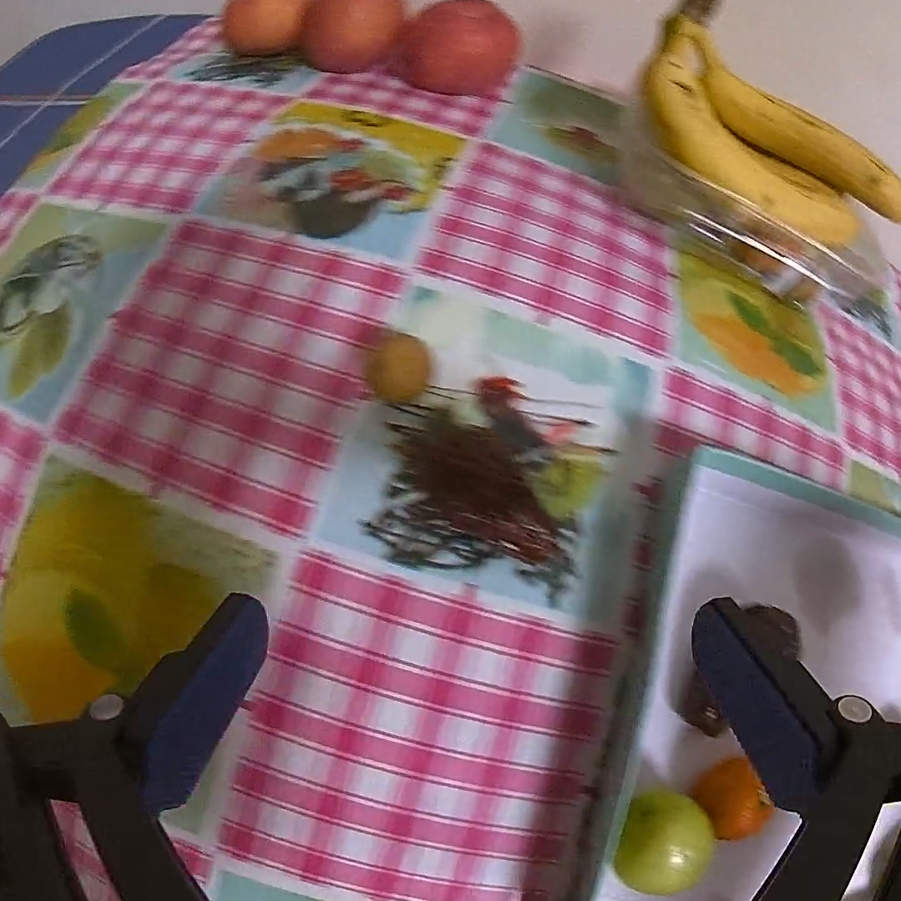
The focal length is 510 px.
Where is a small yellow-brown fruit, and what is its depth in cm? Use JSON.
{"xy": [398, 366], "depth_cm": 18.0}
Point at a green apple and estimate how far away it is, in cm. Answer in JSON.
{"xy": [664, 846], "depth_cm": 11.9}
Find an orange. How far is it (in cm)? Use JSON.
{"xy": [732, 796], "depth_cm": 13.7}
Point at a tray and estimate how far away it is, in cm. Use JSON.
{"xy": [885, 554], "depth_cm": 21.6}
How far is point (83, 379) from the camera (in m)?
0.171
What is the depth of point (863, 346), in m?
0.281
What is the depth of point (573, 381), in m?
0.213
